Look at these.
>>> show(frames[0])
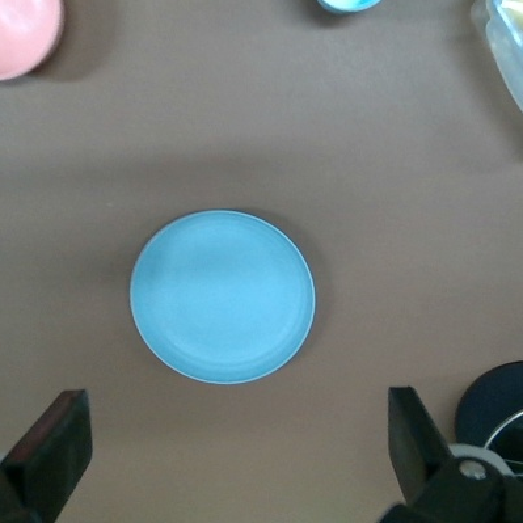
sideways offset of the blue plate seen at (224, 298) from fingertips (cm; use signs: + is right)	-4
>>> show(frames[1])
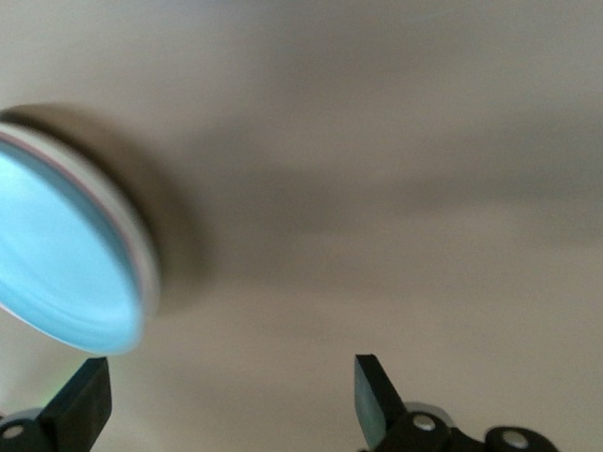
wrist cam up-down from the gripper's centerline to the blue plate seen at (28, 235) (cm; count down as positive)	-2
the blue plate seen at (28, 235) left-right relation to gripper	left
